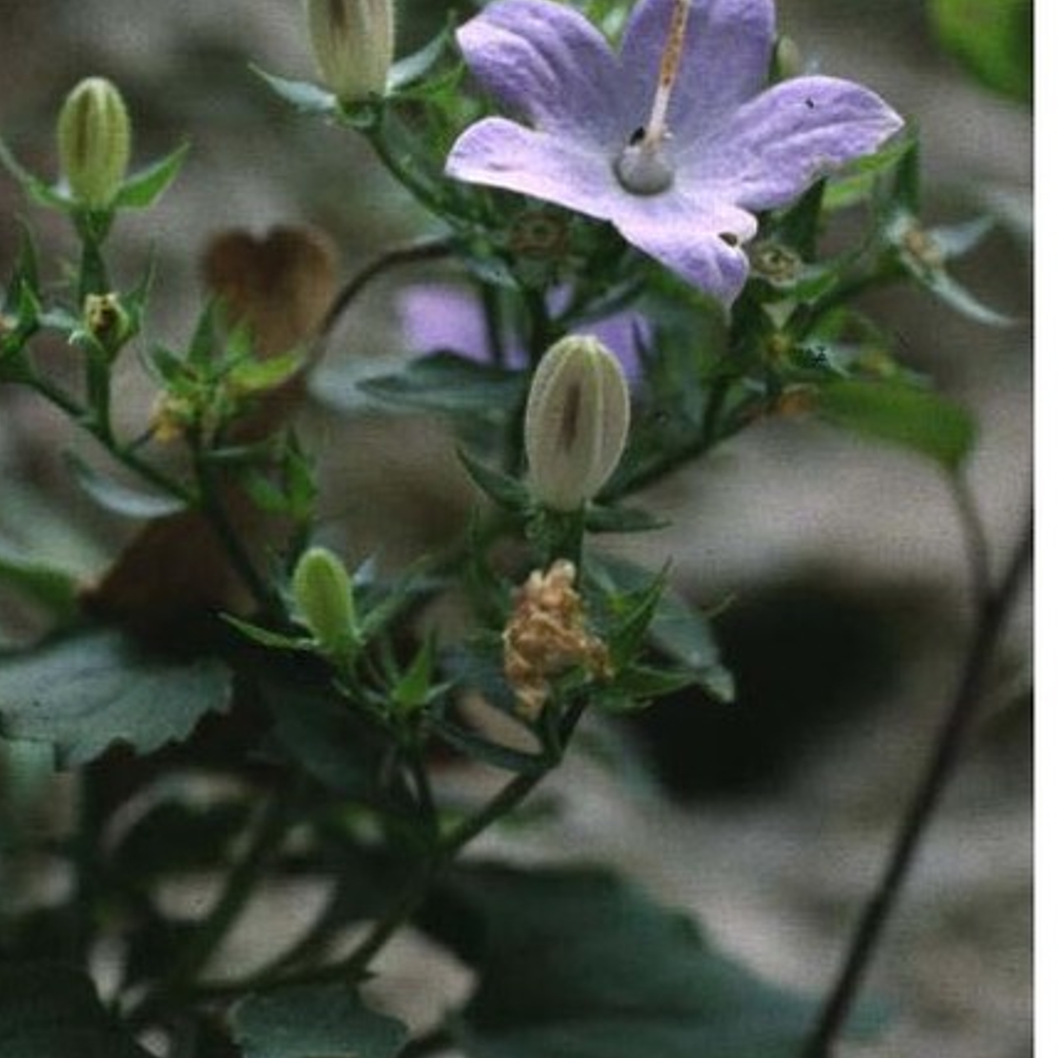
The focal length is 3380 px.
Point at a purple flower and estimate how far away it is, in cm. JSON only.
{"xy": [661, 114], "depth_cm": 25.8}
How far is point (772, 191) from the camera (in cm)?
25.6
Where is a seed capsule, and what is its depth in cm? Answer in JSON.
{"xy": [574, 421], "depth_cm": 24.9}
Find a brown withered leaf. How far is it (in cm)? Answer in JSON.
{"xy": [275, 325], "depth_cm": 29.3}
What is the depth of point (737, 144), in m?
0.262
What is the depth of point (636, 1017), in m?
0.302
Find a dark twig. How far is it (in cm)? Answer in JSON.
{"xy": [851, 985], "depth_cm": 30.3}
